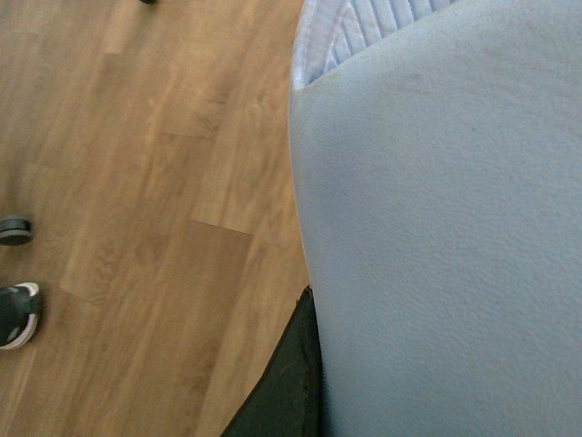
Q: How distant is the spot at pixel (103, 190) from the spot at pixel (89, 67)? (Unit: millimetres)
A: Looks like 302 millimeters.
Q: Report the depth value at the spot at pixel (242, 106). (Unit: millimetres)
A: The spot at pixel (242, 106) sits about 556 millimeters away.
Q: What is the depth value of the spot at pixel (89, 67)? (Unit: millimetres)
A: Around 752 millimeters.
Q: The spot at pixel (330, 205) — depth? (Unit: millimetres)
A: Roughly 71 millimeters.
